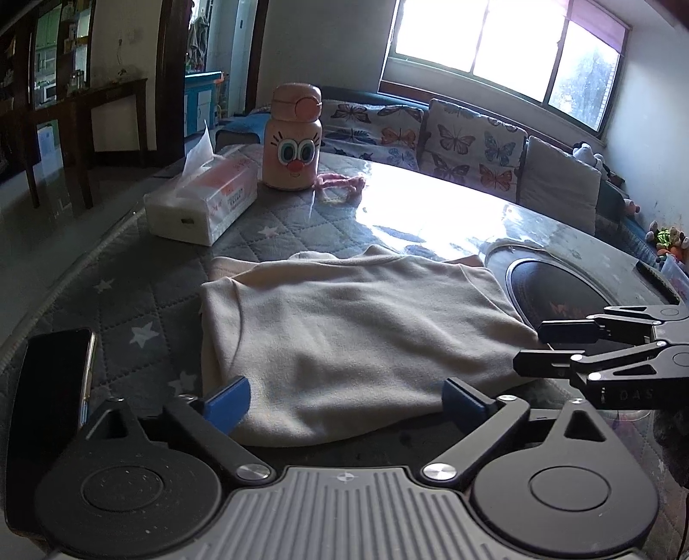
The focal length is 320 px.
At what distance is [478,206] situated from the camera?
530mm

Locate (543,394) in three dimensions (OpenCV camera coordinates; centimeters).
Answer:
(17.1, 8.0, 23.3)

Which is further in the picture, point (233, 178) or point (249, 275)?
point (233, 178)

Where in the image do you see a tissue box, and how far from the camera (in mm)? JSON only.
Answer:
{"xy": [203, 202], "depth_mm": 274}

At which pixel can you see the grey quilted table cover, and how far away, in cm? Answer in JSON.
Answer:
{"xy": [142, 301], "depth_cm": 23.9}

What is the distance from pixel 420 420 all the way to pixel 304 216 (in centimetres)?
27.8

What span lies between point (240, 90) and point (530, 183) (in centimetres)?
336.3

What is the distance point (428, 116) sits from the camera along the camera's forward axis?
5.111ft

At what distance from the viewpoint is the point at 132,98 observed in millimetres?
1689

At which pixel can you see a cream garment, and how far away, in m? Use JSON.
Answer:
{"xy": [345, 336], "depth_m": 0.222}

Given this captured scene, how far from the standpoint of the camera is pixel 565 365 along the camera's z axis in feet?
0.54

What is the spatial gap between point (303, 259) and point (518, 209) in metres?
0.52

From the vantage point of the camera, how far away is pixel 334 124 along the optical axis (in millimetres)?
1570

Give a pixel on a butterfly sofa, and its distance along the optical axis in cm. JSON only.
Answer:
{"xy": [465, 142], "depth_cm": 155.3}

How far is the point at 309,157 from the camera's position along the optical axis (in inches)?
15.85

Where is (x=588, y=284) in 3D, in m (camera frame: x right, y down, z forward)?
(0.391, -0.031, 0.412)

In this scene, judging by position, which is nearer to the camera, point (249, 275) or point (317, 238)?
point (249, 275)

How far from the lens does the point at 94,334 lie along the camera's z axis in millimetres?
192

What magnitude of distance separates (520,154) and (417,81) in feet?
3.55

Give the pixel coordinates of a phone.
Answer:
(52, 387)

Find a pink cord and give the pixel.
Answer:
(340,183)

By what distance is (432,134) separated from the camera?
1583mm

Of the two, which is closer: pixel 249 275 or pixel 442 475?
pixel 442 475
